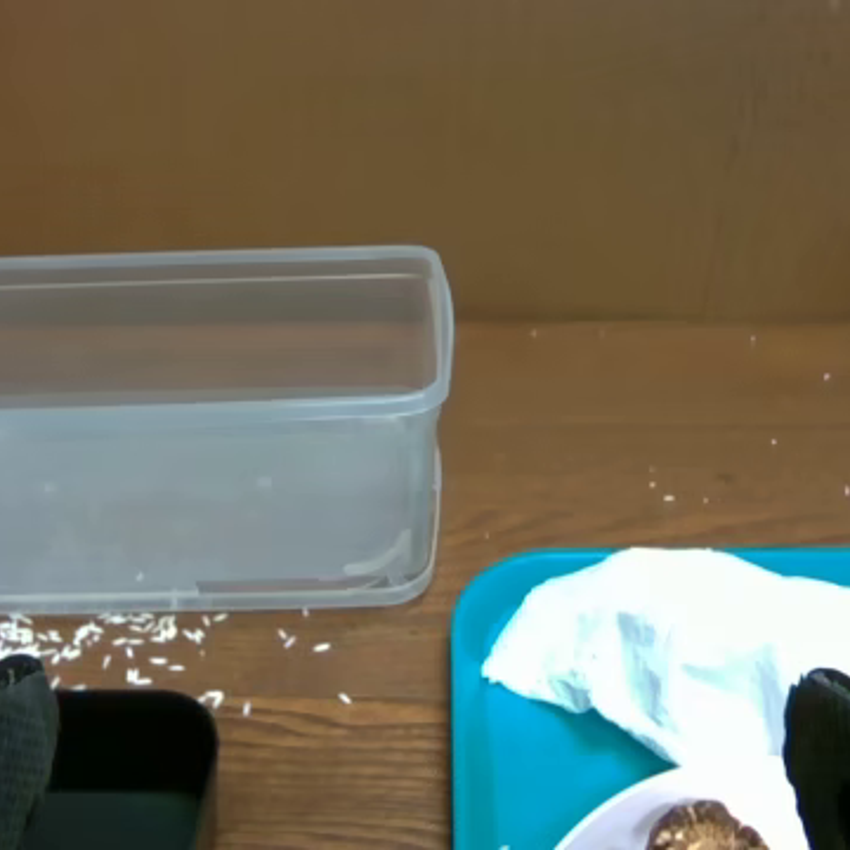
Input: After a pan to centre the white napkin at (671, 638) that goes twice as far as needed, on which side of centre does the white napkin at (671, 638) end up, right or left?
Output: Left
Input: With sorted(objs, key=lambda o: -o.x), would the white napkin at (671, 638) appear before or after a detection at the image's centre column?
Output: Before
